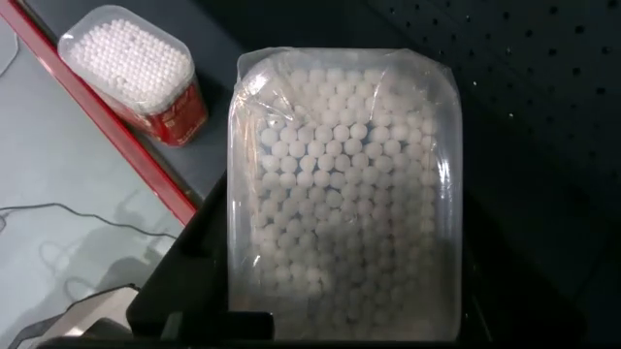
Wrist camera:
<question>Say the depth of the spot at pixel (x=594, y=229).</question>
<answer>31.7 cm</answer>
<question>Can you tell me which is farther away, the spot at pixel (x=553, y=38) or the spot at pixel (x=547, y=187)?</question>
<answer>the spot at pixel (x=547, y=187)</answer>
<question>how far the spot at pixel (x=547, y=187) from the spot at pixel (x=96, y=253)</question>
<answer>130.3 cm</answer>
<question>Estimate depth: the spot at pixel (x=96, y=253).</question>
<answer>112.5 cm</answer>
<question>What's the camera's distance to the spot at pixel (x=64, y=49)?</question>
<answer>23.2 cm</answer>
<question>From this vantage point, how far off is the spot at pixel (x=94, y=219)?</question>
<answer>114.3 cm</answer>
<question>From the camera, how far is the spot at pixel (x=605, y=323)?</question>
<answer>29.4 cm</answer>
